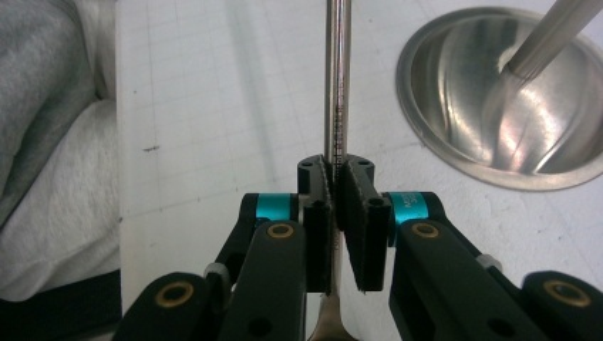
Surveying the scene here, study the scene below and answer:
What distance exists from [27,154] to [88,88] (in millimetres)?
91

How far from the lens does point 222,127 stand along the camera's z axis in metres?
0.208

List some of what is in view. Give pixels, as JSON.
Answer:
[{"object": "ladle-like utensil", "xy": [336, 85]}]

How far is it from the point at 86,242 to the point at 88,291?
0.069 m

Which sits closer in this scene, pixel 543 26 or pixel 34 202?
pixel 543 26

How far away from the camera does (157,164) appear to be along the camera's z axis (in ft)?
0.655

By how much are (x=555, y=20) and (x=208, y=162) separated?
20.6 centimetres

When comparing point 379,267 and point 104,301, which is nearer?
point 379,267

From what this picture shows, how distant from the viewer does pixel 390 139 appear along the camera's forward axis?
0.647ft

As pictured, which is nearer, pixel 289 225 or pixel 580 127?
pixel 289 225

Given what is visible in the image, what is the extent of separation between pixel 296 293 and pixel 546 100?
0.213 m

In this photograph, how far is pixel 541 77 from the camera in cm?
19.4

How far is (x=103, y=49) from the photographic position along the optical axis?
1.206 ft

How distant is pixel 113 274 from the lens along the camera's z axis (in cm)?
31.7

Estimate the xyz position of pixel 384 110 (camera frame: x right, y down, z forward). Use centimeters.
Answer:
(5.6, -4.0, 20.6)

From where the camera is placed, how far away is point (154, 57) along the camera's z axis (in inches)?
9.31

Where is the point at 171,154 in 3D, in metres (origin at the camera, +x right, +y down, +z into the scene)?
(-0.085, -0.010, 0.202)

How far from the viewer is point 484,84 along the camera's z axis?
19.8 cm
